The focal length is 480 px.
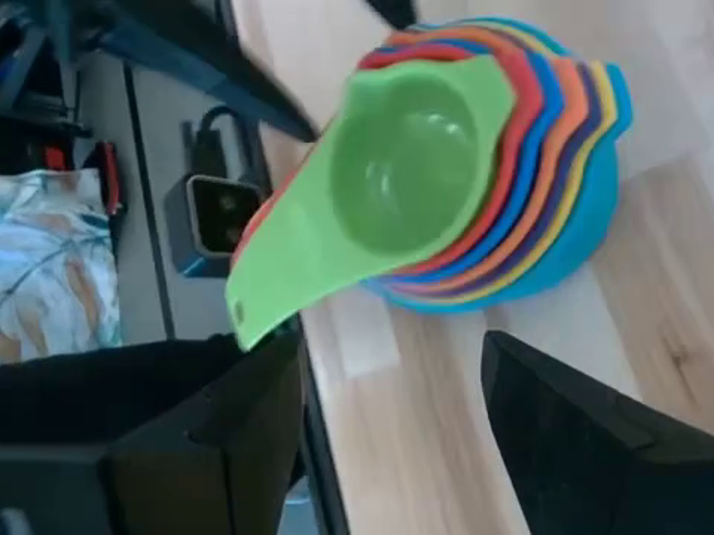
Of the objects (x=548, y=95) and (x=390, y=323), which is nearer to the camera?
(x=548, y=95)

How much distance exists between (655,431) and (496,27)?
0.107m

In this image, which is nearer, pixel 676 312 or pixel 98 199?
pixel 676 312

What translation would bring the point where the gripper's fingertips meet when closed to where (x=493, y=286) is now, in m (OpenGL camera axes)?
(0.027, 0.015, -0.019)

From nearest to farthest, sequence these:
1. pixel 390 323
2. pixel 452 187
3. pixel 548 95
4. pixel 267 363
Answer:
pixel 267 363
pixel 548 95
pixel 452 187
pixel 390 323

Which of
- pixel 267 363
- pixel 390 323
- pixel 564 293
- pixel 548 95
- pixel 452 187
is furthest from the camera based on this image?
pixel 390 323

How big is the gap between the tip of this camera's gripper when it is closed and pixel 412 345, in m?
0.103

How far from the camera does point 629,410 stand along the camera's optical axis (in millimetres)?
69

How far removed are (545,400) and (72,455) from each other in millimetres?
69

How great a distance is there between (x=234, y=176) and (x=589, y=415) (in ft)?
0.774

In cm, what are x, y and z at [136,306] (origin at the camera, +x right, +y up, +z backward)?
(-96.4, -17.2, -207.8)

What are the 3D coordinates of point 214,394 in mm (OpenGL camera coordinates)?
(-22, -19, -73)

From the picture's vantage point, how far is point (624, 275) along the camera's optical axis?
159 millimetres

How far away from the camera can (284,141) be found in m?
0.267

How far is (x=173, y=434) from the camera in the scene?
0.200 ft

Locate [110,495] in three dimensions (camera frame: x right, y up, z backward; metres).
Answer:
(-0.019, -0.018, -0.037)

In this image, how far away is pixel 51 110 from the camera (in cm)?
249.3

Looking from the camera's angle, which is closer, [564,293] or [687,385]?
[687,385]

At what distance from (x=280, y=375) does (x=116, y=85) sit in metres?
2.642

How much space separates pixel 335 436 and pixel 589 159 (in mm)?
175

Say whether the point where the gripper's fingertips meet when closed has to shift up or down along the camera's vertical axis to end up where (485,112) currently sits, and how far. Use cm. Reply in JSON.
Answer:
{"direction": "up", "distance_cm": 5.8}

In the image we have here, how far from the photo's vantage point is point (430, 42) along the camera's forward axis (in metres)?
0.134

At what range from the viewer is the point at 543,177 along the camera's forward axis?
0.116 meters

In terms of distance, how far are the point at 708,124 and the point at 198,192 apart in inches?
8.01

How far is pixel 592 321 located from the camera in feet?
0.539

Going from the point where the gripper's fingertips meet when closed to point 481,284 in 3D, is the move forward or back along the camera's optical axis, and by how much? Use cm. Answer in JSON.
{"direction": "forward", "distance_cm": 1.9}

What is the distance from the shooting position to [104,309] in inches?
85.41
